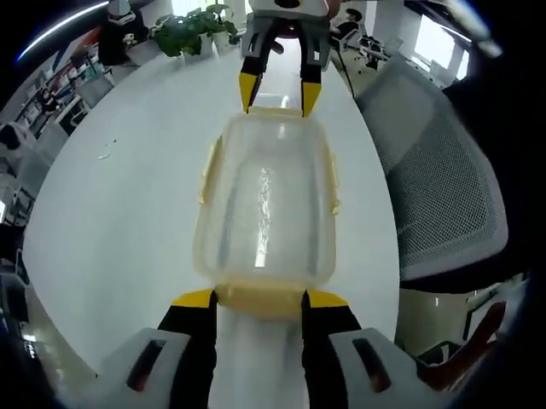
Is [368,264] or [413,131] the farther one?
[413,131]

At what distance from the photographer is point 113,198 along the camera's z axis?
0.246 meters

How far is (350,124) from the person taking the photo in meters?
0.310

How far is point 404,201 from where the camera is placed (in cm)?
23.1

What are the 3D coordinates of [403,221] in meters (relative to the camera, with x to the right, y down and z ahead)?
(0.213, 0.023, 0.221)

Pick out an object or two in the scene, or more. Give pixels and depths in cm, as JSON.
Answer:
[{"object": "white round table", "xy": [128, 212], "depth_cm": 23.2}]

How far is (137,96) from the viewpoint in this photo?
447mm

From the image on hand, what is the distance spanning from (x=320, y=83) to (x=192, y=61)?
0.748 meters

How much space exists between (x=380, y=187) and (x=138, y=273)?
1.235 ft

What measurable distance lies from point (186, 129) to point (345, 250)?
34.8cm

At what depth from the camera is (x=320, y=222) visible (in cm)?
20.3

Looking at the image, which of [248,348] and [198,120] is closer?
[248,348]

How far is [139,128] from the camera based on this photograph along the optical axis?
0.337m

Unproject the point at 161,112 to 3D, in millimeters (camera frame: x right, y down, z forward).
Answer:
(-268, -242, 359)

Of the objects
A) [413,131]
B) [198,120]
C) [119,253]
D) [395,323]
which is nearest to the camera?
[395,323]

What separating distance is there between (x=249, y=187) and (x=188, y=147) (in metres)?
0.156

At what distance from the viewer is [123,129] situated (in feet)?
1.136

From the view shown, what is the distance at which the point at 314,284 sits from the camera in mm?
175
